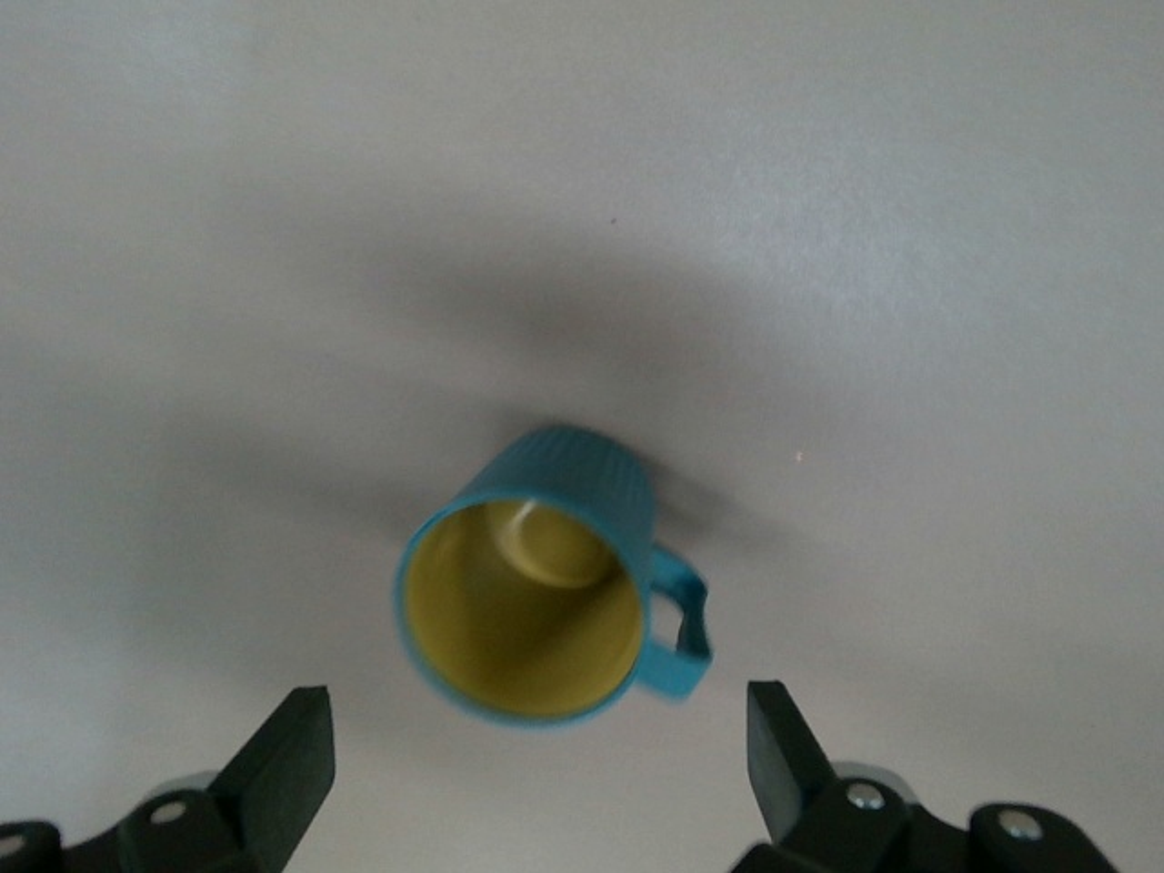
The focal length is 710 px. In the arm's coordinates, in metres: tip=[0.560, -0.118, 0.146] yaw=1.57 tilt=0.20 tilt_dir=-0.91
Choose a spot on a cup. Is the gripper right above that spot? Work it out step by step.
Cup: at (530, 586)
Where the gripper would land: (610, 497)
Gap right in the picture ≈ -0.032 m
Gap up in the picture ≈ -0.034 m
Picture right, in the arm's axes = (cos(yaw), sin(yaw)) = (cos(1.57), sin(1.57)) = (0.001, 1.000)
Picture up, in the arm's axes = (-sin(yaw), cos(yaw)) = (-1.000, 0.001)
Move = gap right · picture right + gap up · picture up = -0.032 · (0.001, 1.000) + (-0.034) · (-1.000, 0.001) = (0.034, -0.032) m
Goal = tip + move = (0.560, -0.118) + (0.034, -0.032) = (0.594, -0.150) m
Length of the move = √(0.034² + (-0.032)²) = 0.047 m
Lined up (within 0.02 m)? 0.047 ≥ 0.02, so no
